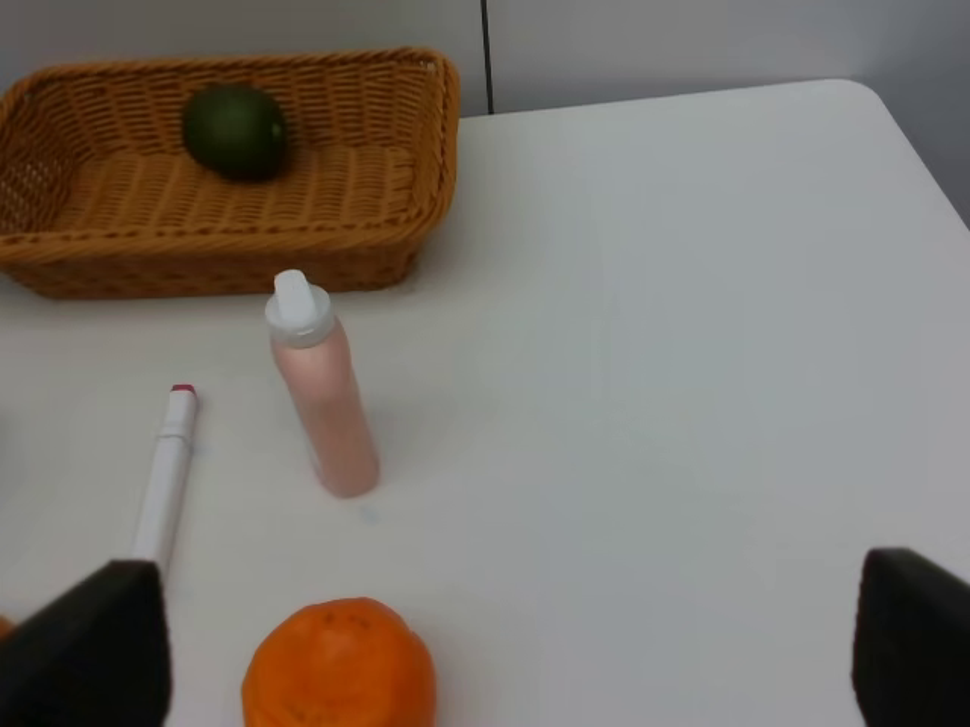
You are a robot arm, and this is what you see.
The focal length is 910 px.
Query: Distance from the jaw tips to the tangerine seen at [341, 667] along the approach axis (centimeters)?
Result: roughly 17.2 cm
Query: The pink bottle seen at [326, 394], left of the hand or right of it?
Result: left
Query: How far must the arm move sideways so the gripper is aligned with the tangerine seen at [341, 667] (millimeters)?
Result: left: 56 mm
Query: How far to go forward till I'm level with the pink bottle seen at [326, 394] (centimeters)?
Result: roughly 24.6 cm
